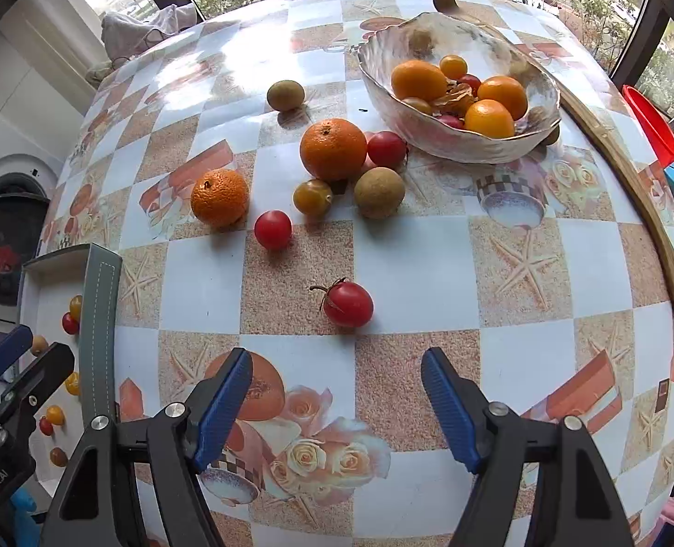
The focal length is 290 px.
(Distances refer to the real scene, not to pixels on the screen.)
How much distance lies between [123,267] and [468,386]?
24.3 centimetres

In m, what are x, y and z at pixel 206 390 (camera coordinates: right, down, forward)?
(-0.042, 0.038, 0.080)

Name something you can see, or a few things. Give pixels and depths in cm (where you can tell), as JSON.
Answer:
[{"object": "wooden strip", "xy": [657, 241]}, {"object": "red dustpan", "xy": [652, 121]}, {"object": "brown fruit", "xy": [379, 193], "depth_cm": 13.7}, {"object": "stemmed red tomato", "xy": [348, 305], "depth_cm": 12.9}, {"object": "round red tomato", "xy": [272, 228], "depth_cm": 14.7}, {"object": "green-brown fruit", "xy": [285, 96], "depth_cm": 17.2}]

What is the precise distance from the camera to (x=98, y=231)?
201 mm

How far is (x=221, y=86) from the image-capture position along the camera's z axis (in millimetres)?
215

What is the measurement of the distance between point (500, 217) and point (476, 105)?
0.069m

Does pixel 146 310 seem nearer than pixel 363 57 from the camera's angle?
No

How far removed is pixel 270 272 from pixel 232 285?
1.00 inches

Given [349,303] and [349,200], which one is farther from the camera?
[349,200]

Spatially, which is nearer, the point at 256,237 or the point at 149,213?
the point at 256,237

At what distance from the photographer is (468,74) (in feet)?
0.492

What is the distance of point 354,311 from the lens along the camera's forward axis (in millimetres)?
129

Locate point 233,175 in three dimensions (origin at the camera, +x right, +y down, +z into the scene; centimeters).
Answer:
(-6.1, -5.9, 15.4)

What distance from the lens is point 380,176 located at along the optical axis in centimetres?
13.7

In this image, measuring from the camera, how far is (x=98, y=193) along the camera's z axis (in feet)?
0.709

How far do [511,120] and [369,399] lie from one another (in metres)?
0.175

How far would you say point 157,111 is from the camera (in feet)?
0.750

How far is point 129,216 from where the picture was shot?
195 mm
